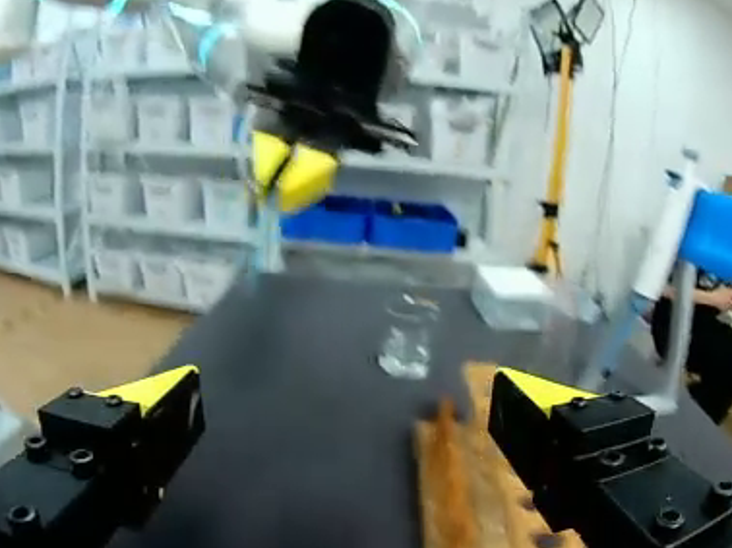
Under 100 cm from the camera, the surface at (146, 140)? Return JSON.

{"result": false}

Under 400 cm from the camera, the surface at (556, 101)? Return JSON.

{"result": true}

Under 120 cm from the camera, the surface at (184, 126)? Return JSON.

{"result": false}

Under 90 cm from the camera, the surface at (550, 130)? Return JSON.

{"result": false}

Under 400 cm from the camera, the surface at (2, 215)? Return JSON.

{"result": true}

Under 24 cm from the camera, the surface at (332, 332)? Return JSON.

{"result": false}

